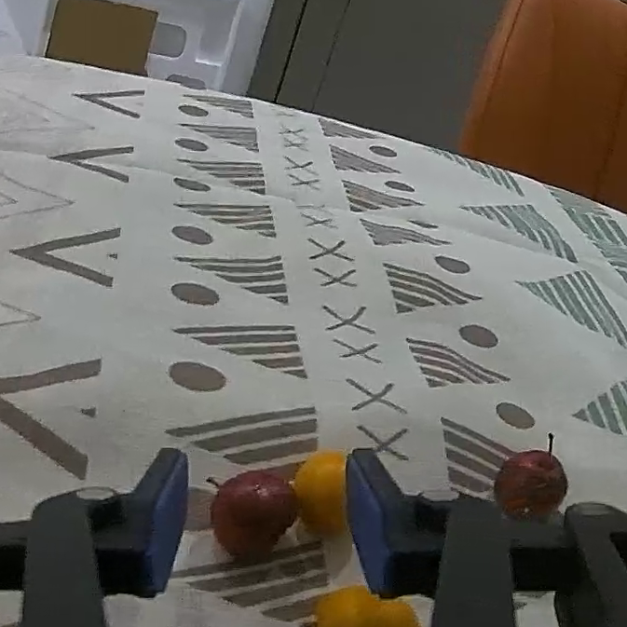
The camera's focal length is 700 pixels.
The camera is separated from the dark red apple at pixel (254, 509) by 17.6 cm.
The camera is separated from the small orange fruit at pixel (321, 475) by 19.2 cm.
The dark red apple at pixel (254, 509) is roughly 2.1 cm across.
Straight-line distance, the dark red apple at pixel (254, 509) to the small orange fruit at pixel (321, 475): 2.5 cm.
